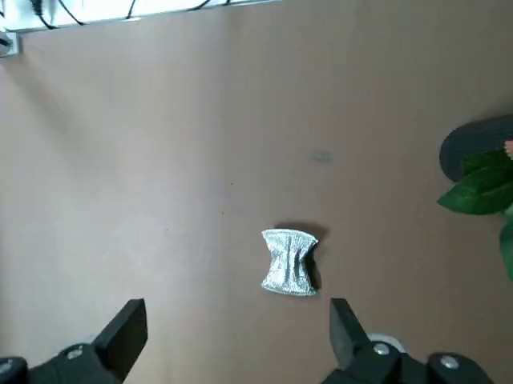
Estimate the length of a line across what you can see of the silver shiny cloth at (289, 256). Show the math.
Physical span ~ 11.6 cm
Endpoints: (288, 294), (290, 229)
Apparent span = sqrt((290 - 288)**2 + (294 - 229)**2) = 65 px
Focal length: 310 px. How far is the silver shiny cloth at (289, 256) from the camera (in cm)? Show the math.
Distance = focal length * physical span / apparent span = 310 * 11.6 / 65 = 55.3 cm
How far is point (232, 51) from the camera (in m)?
0.52
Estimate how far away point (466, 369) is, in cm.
8.5
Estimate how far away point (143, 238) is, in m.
0.60
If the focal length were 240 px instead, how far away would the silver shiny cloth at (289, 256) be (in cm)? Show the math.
Distance = focal length * physical span / apparent span = 240 * 11.6 / 65 = 42.8 cm
